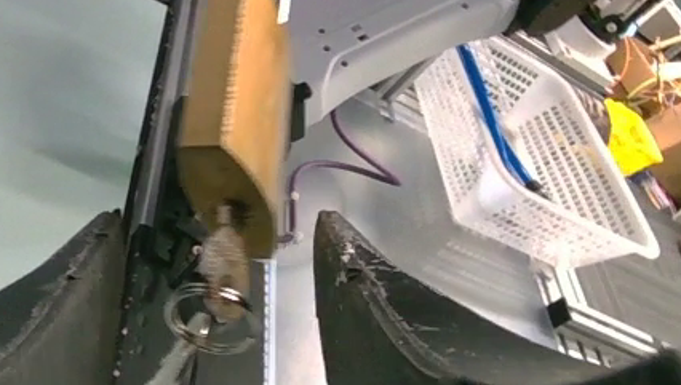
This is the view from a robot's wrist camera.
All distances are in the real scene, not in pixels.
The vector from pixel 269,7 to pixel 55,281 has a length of 79 mm.
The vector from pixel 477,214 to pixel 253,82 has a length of 705 mm.
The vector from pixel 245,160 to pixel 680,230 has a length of 3957 mm.
